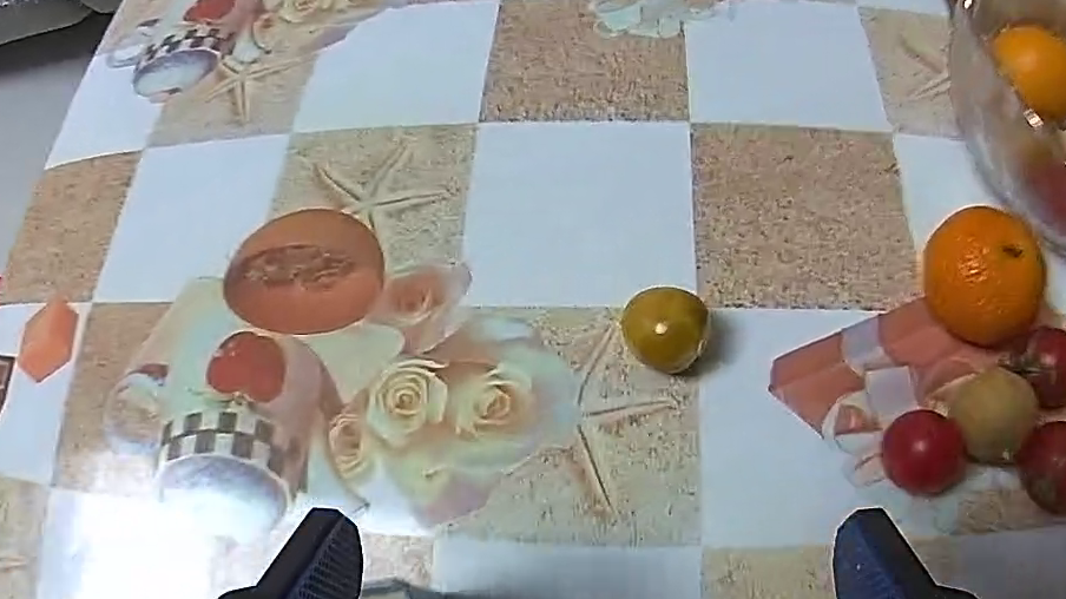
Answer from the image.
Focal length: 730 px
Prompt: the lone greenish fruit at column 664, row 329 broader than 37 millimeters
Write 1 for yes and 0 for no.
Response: 0

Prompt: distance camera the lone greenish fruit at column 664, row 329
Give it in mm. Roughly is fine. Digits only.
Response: 174

